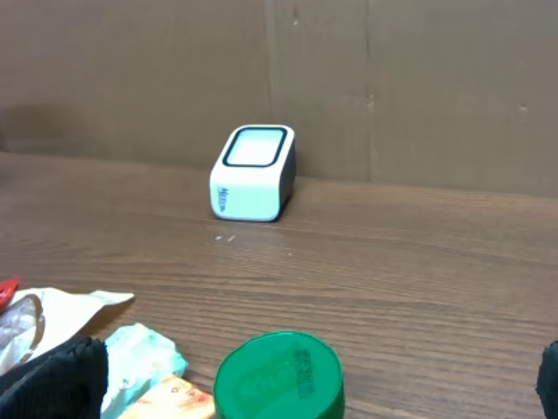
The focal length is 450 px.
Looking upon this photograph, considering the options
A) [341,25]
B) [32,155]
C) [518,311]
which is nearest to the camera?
[518,311]

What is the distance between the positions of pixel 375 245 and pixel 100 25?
0.580m

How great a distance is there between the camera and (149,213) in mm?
620

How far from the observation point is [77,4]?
0.755 m

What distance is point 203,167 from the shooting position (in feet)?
2.527

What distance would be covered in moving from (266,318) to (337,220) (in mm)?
188

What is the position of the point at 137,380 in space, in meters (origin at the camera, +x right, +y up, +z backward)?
(-0.093, -0.114, -0.315)

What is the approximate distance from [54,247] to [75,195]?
0.545 ft

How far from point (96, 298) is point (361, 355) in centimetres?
23.7

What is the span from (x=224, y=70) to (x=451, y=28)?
0.331 meters

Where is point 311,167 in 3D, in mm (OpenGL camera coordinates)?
(51, 64, -686)

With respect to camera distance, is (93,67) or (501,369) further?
(93,67)

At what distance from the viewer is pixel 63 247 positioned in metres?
0.558

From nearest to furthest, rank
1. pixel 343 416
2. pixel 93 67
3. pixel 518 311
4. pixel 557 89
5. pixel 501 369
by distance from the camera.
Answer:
pixel 343 416, pixel 501 369, pixel 518 311, pixel 557 89, pixel 93 67

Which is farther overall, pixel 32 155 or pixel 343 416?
pixel 32 155

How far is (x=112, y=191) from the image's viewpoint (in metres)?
0.706

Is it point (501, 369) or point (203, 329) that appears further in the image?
point (203, 329)

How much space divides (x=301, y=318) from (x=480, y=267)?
0.613 feet

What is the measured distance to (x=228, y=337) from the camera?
1.259 feet

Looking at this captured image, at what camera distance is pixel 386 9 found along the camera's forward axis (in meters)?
0.541

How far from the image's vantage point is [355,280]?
436 mm

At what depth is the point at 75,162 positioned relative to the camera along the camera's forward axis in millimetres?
851

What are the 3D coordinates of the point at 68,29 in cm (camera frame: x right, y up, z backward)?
(-35.1, 30.3, -78.6)
